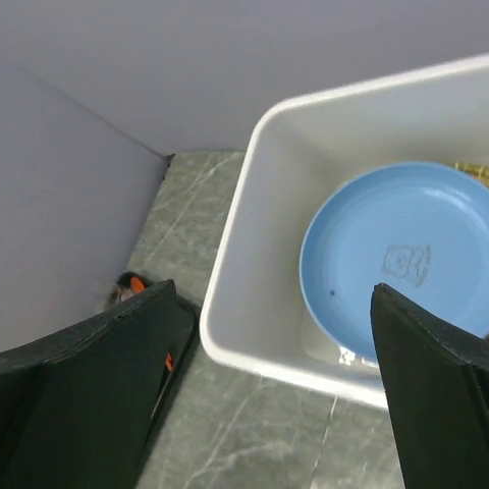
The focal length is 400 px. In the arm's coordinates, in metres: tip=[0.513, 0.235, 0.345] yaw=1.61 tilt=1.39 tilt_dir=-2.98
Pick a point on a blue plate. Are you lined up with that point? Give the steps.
Blue plate: pixel (416, 226)
Spot straight below the gripper: (463, 388)
Gap right in the image: about -0.002 m
Gap up in the image: about 0.145 m
Image right, in the arm's axes = (cos(yaw), sin(yaw)) = (cos(1.61), sin(1.61)) = (-0.039, 0.999)
Image up, in the arm's axes = (-sin(yaw), cos(yaw)) = (-0.999, -0.039)
Move = gap right * image right + gap up * image up = -0.002 * (-0.039, 0.999) + 0.145 * (-0.999, -0.039) = (-0.145, -0.008) m
Target = tip + move = (0.513, 0.235) + (-0.145, -0.008) = (0.368, 0.227) m
Distance to move = sqrt((-0.145)^2 + (-0.008)^2) = 0.145 m
Lined up (within 0.02 m)? 0.145 >= 0.02, so no
